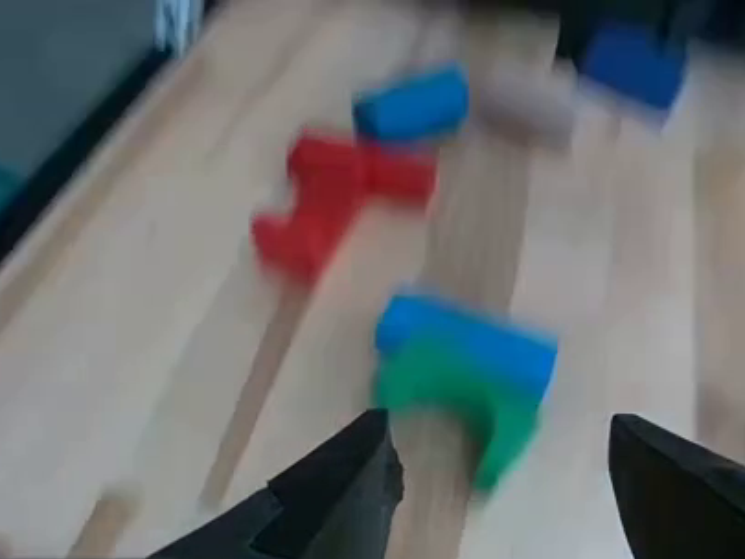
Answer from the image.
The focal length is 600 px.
Work out how far left or right the blue block at <515, 352> is from the claw. [centimetres] Return JSON. Count right as positive.

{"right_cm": 1.6}

What's the forward offset of the blue block at <515, 352> from the fingertips along the tool axis? [centimetres] Return JSON.

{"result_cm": 13.7}

